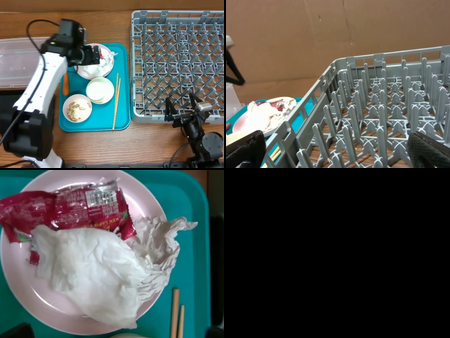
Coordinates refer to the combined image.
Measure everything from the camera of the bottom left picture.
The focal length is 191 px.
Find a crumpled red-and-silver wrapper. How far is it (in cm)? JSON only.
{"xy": [64, 210], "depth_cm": 19.5}
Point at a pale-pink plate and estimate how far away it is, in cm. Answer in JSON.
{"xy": [49, 300], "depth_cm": 20.4}
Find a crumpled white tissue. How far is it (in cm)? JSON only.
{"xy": [96, 271], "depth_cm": 18.8}
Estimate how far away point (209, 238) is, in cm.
25.2
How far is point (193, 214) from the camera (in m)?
0.259
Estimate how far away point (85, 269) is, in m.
0.184
